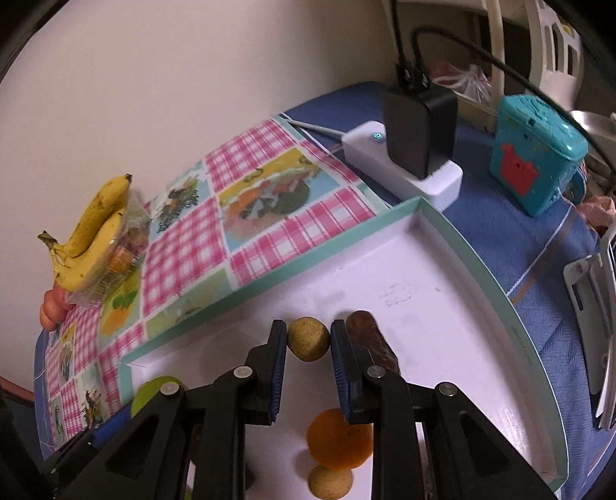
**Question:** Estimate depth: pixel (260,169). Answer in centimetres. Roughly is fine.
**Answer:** I'd estimate 27 centimetres.

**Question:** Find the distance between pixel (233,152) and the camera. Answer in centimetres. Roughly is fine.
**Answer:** Approximately 31 centimetres.

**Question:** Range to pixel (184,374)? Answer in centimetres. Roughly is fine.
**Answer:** It's 16 centimetres away.

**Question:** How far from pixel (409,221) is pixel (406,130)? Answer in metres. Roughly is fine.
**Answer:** Around 0.06 metres, point to point.

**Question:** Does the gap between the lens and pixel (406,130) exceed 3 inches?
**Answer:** Yes.

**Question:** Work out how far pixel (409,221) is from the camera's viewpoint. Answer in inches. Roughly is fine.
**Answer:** 6 inches, roughly.

